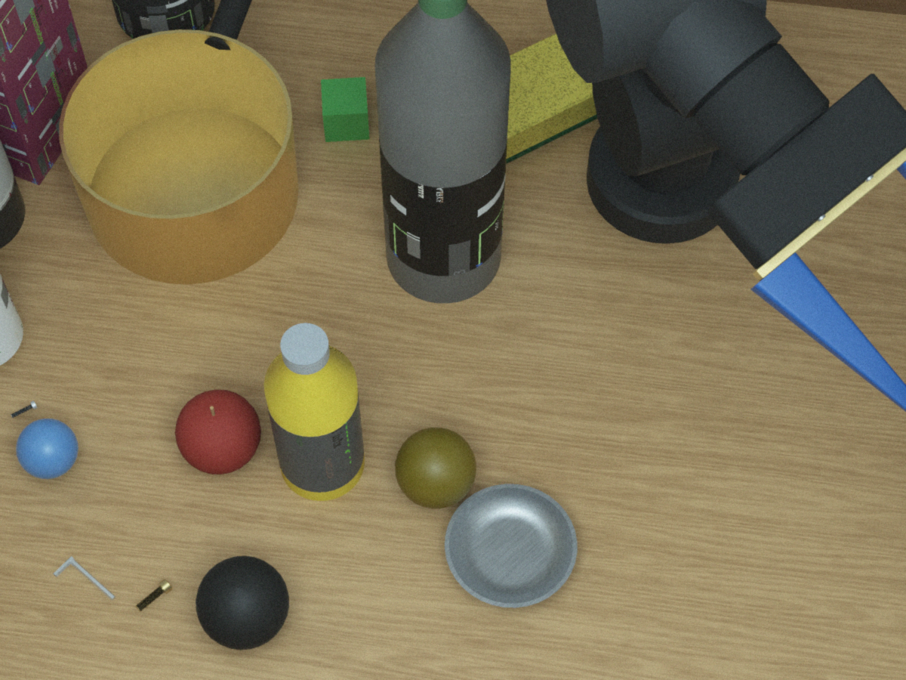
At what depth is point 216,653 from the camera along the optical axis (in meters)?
1.15

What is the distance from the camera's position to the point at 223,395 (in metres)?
1.19

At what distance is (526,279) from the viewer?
1.30m

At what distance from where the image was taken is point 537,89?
133.7 centimetres

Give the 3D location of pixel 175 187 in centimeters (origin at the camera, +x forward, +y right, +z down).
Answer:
(133.2, -21.6, -11.9)

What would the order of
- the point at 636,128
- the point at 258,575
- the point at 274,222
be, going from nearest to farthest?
1. the point at 258,575
2. the point at 636,128
3. the point at 274,222

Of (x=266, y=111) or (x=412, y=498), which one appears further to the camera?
(x=266, y=111)

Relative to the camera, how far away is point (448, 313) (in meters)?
1.28

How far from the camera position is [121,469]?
122.0 centimetres

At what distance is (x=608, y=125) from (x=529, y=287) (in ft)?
0.45

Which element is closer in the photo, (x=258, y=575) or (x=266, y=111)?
(x=258, y=575)

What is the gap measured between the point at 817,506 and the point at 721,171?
26.9 centimetres

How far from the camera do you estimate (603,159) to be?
130.8 centimetres

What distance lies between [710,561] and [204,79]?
0.54 m

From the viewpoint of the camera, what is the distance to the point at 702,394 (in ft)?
4.10

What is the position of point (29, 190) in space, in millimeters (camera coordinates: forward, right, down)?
(1335, -331, -116)

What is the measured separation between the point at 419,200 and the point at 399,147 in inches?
2.09
